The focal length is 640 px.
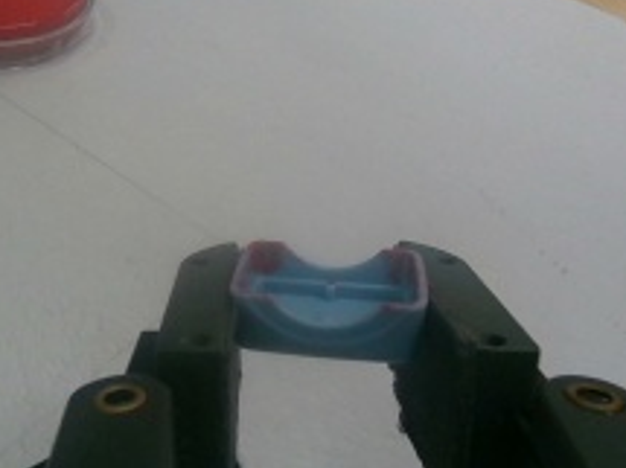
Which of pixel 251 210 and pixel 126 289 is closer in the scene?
pixel 126 289

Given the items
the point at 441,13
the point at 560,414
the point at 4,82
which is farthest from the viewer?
the point at 441,13

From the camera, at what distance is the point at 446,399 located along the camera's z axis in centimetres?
7.8

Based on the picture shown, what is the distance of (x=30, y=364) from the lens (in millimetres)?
148

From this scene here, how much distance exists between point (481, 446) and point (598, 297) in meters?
0.15

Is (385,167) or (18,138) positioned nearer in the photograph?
(18,138)

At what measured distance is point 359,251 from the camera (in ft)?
0.66

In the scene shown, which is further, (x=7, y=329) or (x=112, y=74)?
(x=112, y=74)

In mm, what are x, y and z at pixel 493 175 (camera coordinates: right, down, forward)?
(67, -21, 243)

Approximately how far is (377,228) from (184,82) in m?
0.10

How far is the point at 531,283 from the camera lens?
0.675 feet

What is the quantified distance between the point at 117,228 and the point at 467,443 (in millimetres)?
137

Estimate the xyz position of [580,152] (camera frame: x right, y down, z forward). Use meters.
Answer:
(0.108, -0.033, 0.267)

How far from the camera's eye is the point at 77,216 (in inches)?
7.28

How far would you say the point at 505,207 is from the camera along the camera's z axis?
230 mm

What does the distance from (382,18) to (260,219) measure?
0.16 metres

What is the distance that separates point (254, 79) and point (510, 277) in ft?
0.41

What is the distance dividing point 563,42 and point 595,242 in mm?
152

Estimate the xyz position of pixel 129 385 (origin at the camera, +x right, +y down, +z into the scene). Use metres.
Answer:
(-0.020, 0.017, 0.068)

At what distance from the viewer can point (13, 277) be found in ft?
0.54

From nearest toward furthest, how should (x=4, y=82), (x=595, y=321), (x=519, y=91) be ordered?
(x=595, y=321), (x=4, y=82), (x=519, y=91)

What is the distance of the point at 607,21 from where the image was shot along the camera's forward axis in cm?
36.6

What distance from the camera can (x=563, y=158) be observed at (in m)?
0.26
